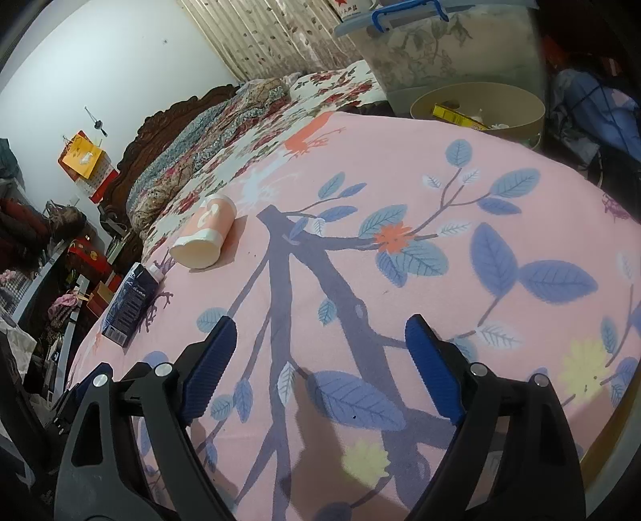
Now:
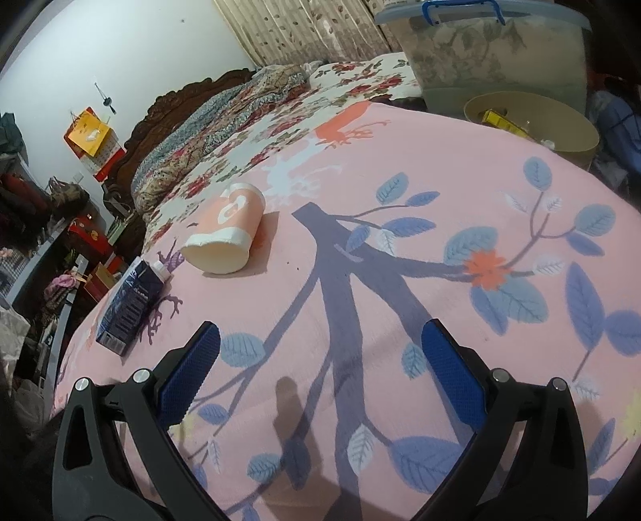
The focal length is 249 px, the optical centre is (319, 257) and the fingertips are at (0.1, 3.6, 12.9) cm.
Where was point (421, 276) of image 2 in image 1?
[339, 249]
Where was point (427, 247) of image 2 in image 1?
[347, 227]
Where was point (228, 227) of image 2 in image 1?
[204, 228]
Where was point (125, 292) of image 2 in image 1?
[126, 291]
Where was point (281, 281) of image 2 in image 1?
[242, 267]
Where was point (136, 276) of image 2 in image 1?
[135, 277]
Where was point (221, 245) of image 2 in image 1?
[198, 243]
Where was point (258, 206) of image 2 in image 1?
[229, 212]
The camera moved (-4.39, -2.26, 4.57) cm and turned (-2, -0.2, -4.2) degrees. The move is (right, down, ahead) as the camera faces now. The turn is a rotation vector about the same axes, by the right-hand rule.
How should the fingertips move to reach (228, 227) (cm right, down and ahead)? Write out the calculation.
In image 1: (204, 228)
Lens distortion: too large to triangulate
Depth: about 20.3 cm
Right of the camera: about -7.8 cm
Down from the camera: about -2.7 cm
Offset = (right, down, depth) - fingertips = (-7.8, -2.7, 20.3) - (0.1, 3.6, 12.9) = (-7.9, -6.3, 7.4) cm
If I closed now, would that point be between the fingertips? no
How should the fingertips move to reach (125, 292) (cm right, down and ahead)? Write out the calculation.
In image 1: (126, 291)
Lens distortion: too large to triangulate
Depth: about 22.6 cm
Right of the camera: about -23.0 cm
Down from the camera: about 4.1 cm
Offset = (right, down, depth) - fingertips = (-23.0, 4.1, 22.6) - (0.1, 3.6, 12.9) = (-23.1, 0.5, 9.7) cm
If I closed now, would that point be between the fingertips? no
